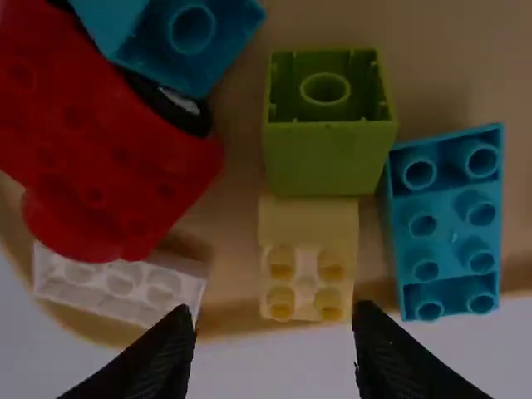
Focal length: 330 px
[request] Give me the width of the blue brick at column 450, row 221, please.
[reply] 1.3 inches
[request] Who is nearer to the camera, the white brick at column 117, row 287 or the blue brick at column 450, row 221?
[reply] the blue brick
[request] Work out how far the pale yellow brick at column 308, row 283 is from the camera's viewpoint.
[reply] 4.3 inches
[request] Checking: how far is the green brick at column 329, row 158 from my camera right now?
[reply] 3.3 inches
